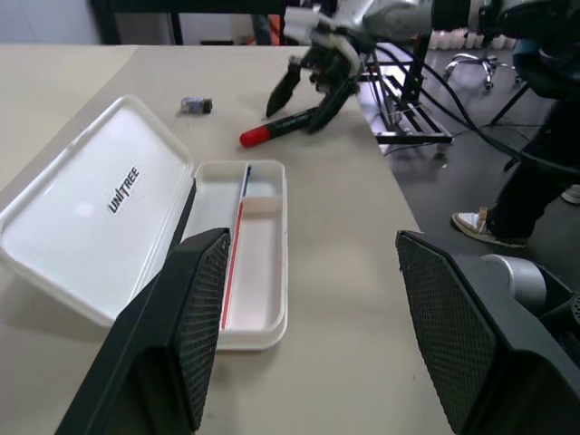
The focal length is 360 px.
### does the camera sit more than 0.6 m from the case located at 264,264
No

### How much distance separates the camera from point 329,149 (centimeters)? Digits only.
38.4

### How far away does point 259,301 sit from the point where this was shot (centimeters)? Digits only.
22.6

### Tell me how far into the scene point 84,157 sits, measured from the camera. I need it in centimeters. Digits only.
21.6

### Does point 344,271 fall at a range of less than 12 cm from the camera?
No

